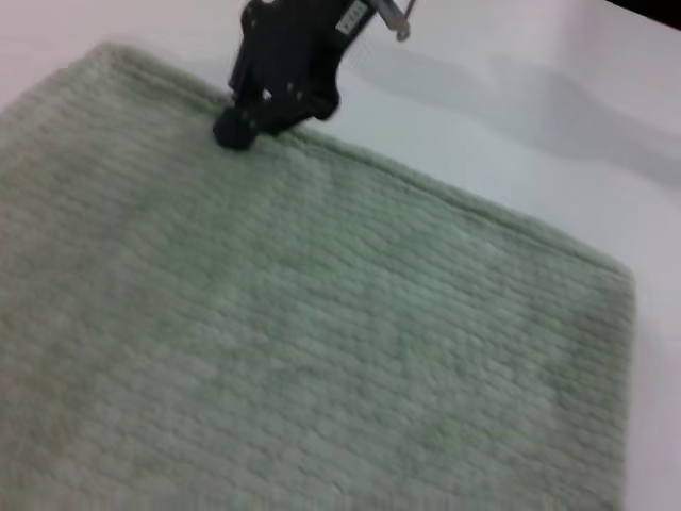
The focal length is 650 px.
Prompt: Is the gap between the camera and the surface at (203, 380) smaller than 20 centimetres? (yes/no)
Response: no

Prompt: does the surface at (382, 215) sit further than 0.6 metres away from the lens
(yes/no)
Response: no

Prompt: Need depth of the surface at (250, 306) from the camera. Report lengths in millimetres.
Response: around 317 millimetres

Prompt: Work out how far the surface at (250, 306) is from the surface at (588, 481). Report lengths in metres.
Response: around 0.178 metres

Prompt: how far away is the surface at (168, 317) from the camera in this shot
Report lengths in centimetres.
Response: around 30.3 centimetres

